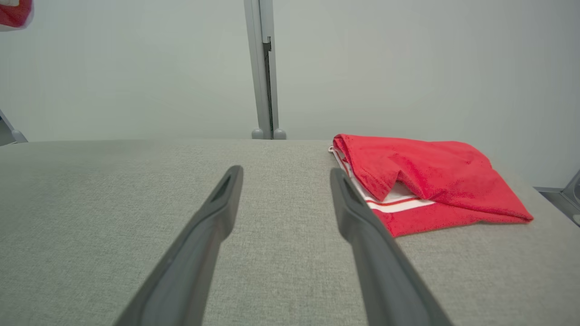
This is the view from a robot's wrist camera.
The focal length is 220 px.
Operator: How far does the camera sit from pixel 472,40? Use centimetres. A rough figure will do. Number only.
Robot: 50
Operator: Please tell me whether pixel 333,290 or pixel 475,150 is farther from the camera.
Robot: pixel 475,150
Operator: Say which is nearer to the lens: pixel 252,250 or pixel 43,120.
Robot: pixel 252,250
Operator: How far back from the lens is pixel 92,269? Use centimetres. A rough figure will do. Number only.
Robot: 20
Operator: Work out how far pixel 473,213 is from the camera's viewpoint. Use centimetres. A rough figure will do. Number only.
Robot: 23
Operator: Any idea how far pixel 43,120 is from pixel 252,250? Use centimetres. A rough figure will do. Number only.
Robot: 105
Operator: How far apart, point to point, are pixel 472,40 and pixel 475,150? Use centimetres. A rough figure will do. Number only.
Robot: 38
